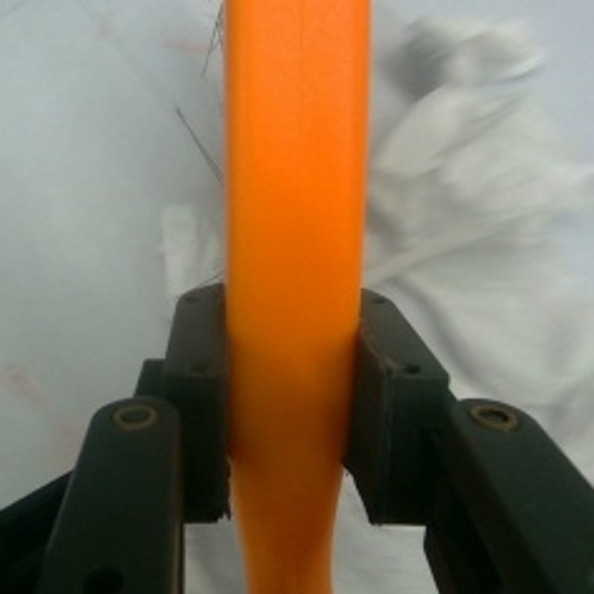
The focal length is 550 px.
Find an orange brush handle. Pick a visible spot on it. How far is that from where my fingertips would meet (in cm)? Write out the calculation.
Where the fingertips would meet: at (275, 331), depth ≈ 11.2 cm
Orange brush handle: at (297, 43), depth ≈ 7.9 cm
Ahead = object depth - fingertip depth = 7.9 - 11.2 = -3.3 cm
Right of the fingertips ≈ 0.1 cm
Down from the fingertips ≈ -4.4 cm
Total distance = √(ahead² + right² + down²) = √((-3.3)² + 0.1² + (-4.4)²) = 5.5 cm
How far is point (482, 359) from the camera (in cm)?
15.8
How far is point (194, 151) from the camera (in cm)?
18.3
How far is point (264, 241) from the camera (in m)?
0.084
